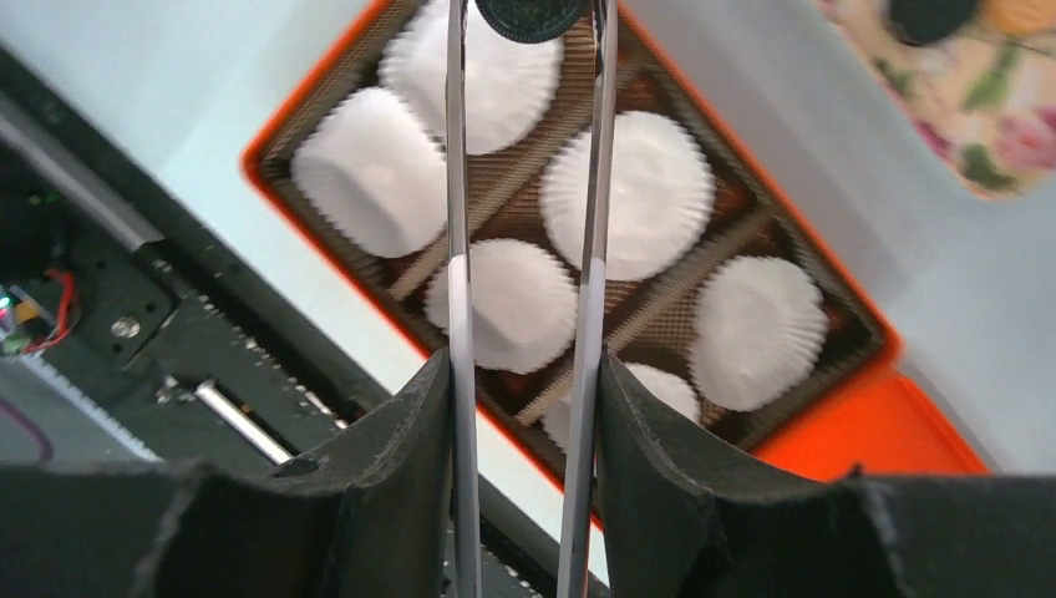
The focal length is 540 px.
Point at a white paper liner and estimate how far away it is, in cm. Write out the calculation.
Location: (367, 171)
Edges: (330, 222), (428, 135)
Apparent size = √((428 - 330)² + (222 - 135)²) = 131 px
Real size ≈ 7.6 cm
Distance from the camera = focal length × real size / apparent size = 540 × 7.6 / 131 = 31.3 cm
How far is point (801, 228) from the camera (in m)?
0.28
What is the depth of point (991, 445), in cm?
35.5
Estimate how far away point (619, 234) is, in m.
0.33
